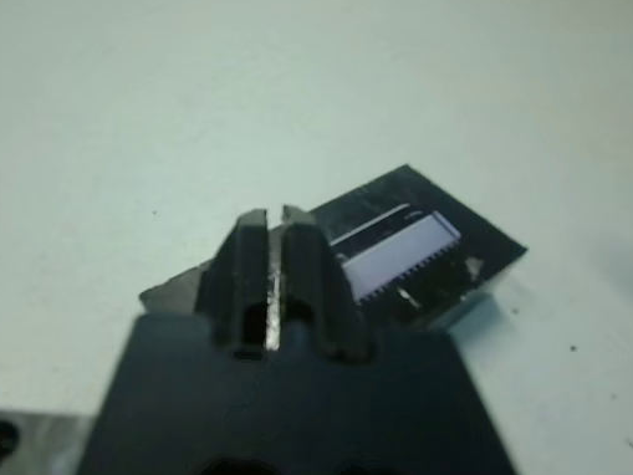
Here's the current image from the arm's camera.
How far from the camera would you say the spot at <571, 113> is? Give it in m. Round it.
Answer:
Somewhere near 0.23 m.
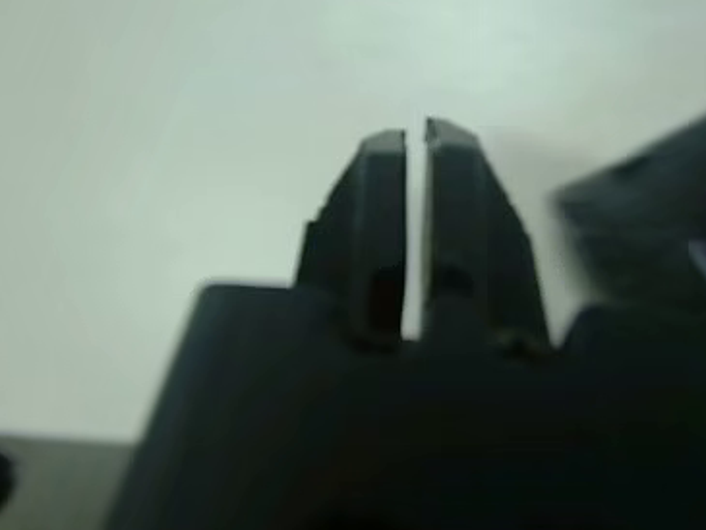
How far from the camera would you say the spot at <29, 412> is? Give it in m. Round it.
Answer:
Somewhere near 0.16 m.
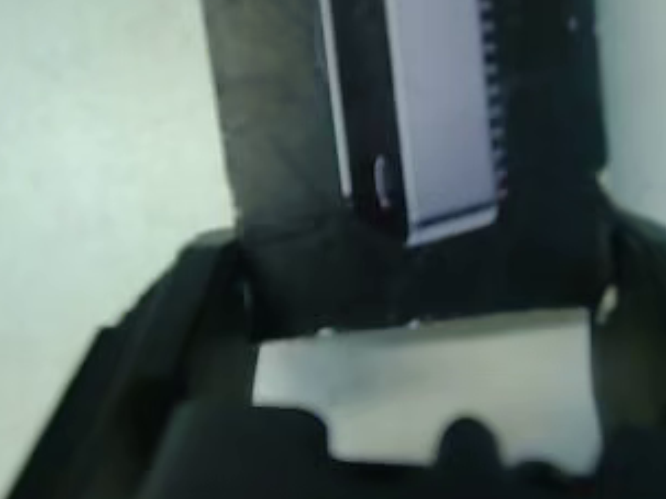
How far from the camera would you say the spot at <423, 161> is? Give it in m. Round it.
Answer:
Somewhere near 0.09 m.
